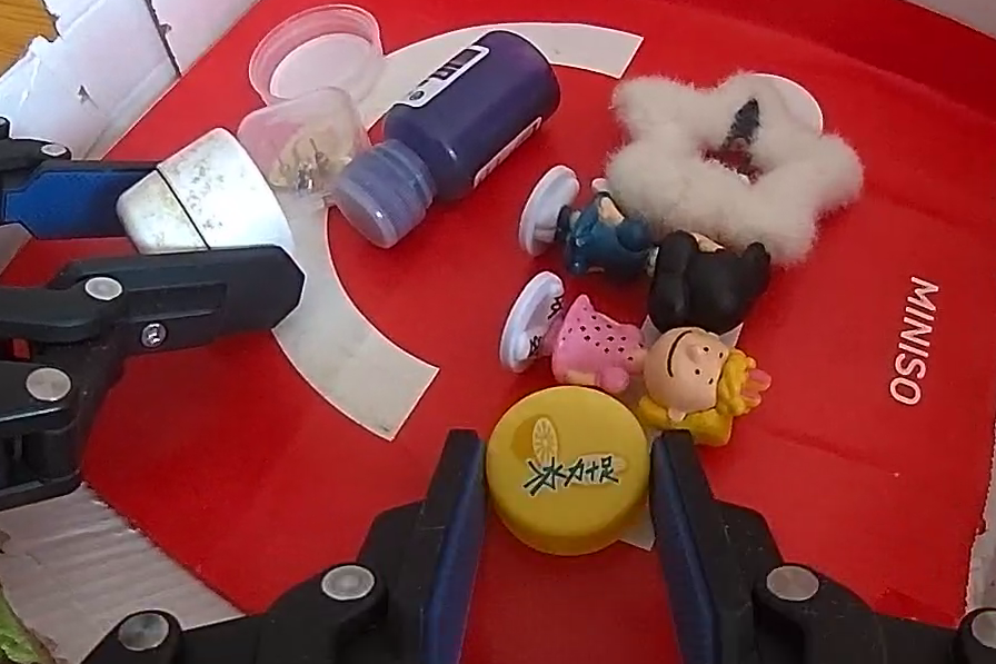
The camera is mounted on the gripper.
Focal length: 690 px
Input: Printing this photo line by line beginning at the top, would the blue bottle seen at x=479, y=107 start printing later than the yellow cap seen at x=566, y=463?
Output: no
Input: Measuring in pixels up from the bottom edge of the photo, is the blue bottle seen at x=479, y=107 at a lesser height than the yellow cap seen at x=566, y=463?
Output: no
